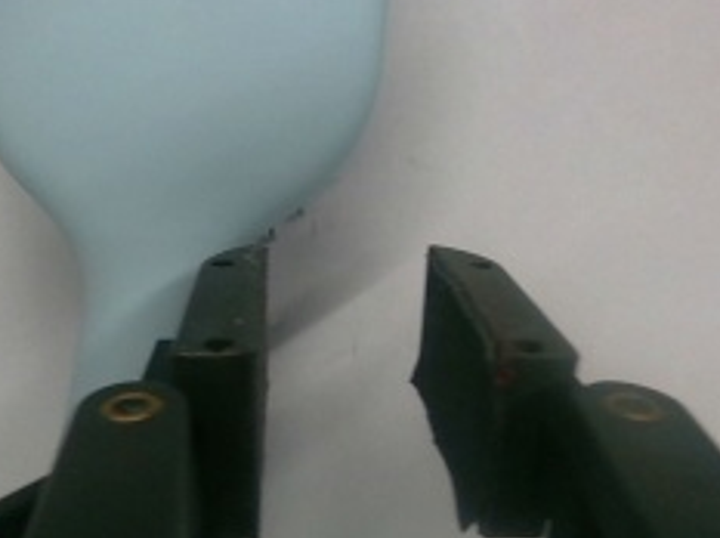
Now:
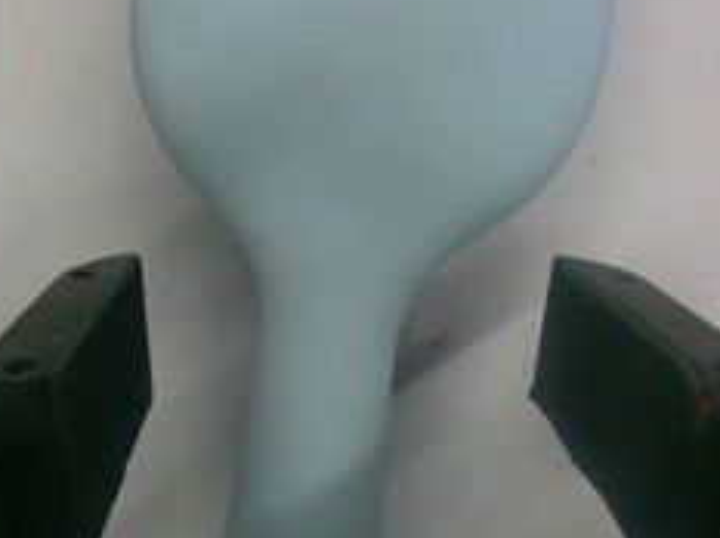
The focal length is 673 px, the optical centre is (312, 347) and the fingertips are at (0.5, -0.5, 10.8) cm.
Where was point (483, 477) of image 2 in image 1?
[322, 450]
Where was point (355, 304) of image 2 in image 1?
[168, 282]
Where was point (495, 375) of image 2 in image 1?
[329, 356]
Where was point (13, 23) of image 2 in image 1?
out of view
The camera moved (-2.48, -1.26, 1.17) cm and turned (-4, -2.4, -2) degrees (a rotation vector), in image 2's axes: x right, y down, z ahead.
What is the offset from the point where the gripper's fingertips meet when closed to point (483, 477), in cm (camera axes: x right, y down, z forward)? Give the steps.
In image 1: (322, 450)
Lens distortion: small
Corrected for the turn = (322, 450) rotated by (4, 2.4, 2) degrees = (347, 403)
Disparity in x = 347 − 483 = -136 px
Pixels from centre = 347 − 312 = 35 px
Depth = (focal length × move right − pixels from centre × move ahead) ÷ disparity = (673 × (-2.48) − 35 × 1.17) ÷ (-136) = (-1669.04 − 40.95) ÷ (-136) = -1709.99 ÷ (-136) = 12.6 cm
Right of the camera = (x − centre x) × depth ÷ focal length = (483 − 312) × 12.6 ÷ 673 = 3.2 cm
Down from the camera = (y − centre y) × depth ÷ focal length = (477 − 347) × 12.6 ÷ 673 = 2.4 cm
Offset = (right, down, depth) − fingertips = (3.2, 2.4, 12.6) − (0.5, -0.5, 10.8) = (2.7, 2.9, 1.8) cm
Would the fingertips close on that exact spot? no
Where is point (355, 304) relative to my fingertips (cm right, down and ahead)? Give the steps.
In image 1: (168, 282)
Lens distortion: small
Corrected for the turn = (168, 282) rotated by (4, 2.4, 2) degrees = (199, 230)
Disparity in x = 199 − 355 = -156 px
Pixels from centre = 199 − 312 = -113 px
Depth = (focal length × move right − pixels from centre × move ahead) ÷ disparity = (673 × (-2.48) − (-113) × 1.17) ÷ (-156) = (-1669.04 − (-132.21)) ÷ (-156) = -1536.83 ÷ (-156) = 9.9 cm
Right of the camera = (x − centre x) × depth ÷ focal length = (355 − 312) × 9.9 ÷ 673 = 0.6 cm
Down from the camera = (y − centre y) × depth ÷ focal length = (304 − 347) × 9.9 ÷ 673 = -0.6 cm
Offset = (right, down, depth) − fingertips = (0.6, -0.6, 9.9) − (0.5, -0.5, 10.8) = (0.1, -0.1, -0.9) cm
Would the fingertips close on that exact spot? yes
